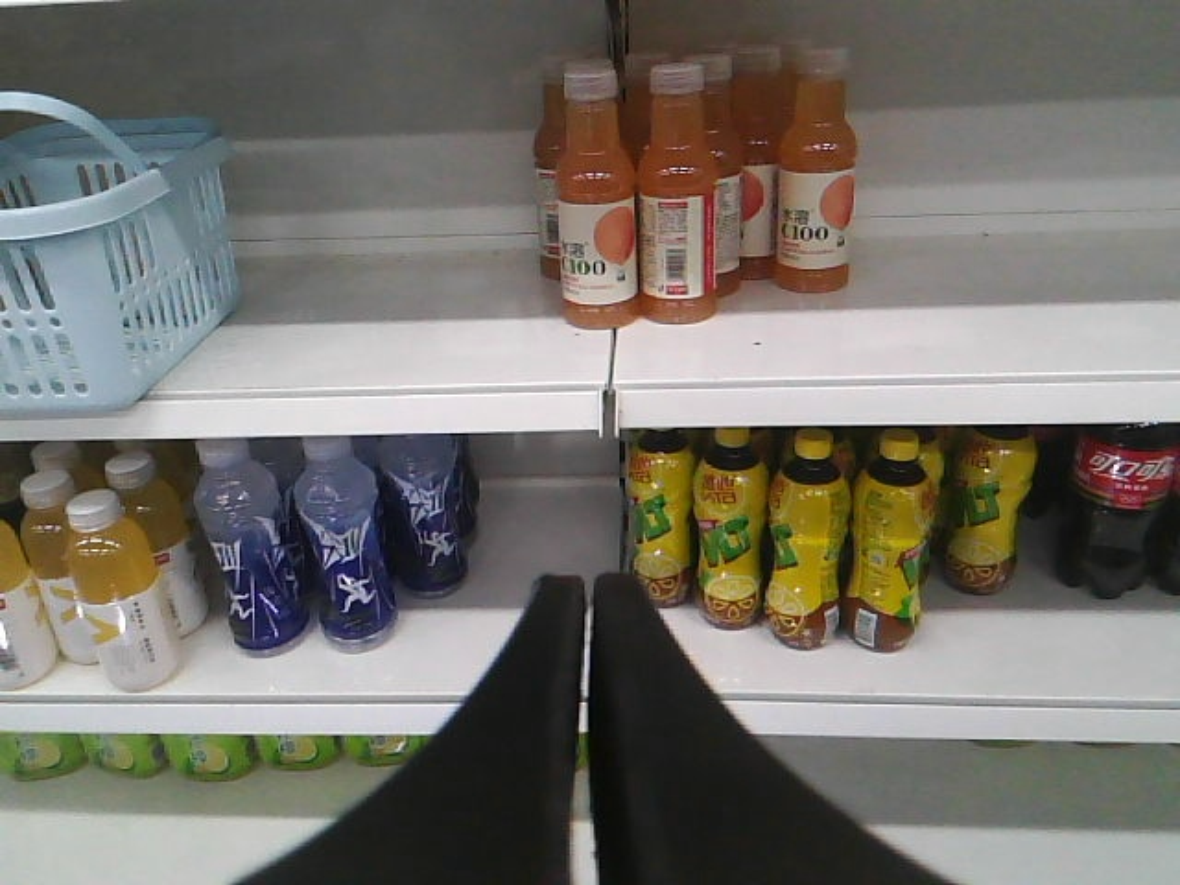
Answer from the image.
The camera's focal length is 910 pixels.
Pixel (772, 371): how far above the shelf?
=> Its height is 0.0 centimetres.
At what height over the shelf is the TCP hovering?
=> The drop is 21.4 centimetres.
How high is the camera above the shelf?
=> It's 29.8 centimetres up.
